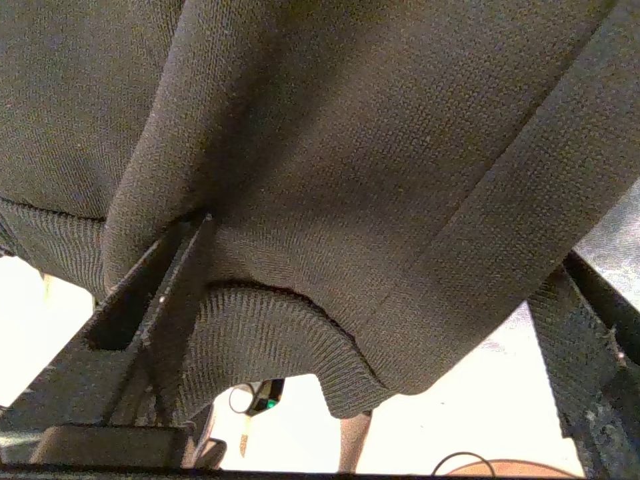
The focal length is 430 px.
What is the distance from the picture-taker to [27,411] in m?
0.07

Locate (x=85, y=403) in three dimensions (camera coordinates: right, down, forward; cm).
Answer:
(-3.7, 2.5, 6.7)

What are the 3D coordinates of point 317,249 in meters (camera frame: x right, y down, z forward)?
(-0.001, 0.003, 0.123)

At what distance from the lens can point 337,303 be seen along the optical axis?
129 millimetres

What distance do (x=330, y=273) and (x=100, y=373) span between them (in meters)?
0.07

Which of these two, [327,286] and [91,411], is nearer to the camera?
[91,411]

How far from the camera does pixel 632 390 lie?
0.231 ft

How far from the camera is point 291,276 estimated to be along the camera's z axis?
0.432 ft

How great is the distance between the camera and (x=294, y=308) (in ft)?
0.44

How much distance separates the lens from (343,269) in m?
0.12

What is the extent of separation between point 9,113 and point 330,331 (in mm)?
124

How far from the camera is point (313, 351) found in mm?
138

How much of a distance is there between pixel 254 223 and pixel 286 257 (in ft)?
0.05

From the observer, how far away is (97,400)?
67 mm

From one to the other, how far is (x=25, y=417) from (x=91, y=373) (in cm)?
1.0

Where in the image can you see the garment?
(324,167)
